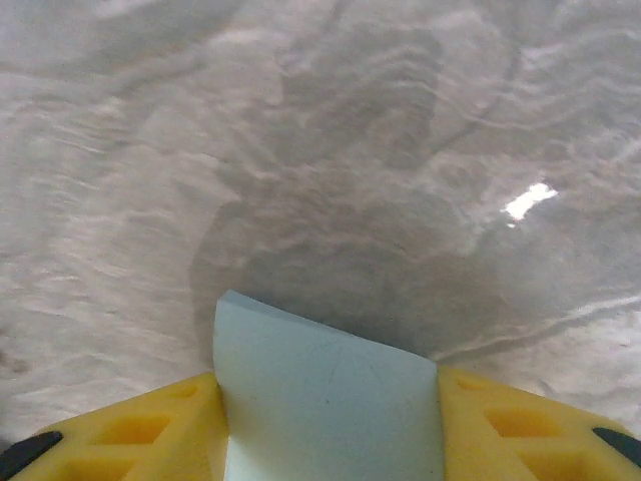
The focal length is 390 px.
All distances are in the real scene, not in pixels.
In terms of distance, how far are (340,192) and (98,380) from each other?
0.081 m

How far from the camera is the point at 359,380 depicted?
0.271 ft

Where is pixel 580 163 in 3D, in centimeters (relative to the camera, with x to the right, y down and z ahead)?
(5.0, -1.5, 7.5)

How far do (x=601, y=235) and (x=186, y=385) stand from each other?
0.092 meters

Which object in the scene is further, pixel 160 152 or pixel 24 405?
pixel 24 405

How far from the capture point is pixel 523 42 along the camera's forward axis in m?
0.069

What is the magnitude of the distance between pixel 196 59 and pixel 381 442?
0.086m

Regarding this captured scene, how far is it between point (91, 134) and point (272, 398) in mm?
67

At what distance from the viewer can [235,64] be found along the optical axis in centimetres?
7.3

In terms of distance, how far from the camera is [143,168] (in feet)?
0.267

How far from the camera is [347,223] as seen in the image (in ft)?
0.271

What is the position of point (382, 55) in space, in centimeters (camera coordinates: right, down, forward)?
(1.1, -3.4, 7.1)

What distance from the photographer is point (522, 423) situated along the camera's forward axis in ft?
0.235

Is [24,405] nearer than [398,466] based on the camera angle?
No

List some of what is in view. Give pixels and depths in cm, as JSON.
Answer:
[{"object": "pale-blue slab", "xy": [326, 401], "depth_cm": 8.3}]

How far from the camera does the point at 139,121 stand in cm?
7.8

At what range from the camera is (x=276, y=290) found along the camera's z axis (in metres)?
0.089
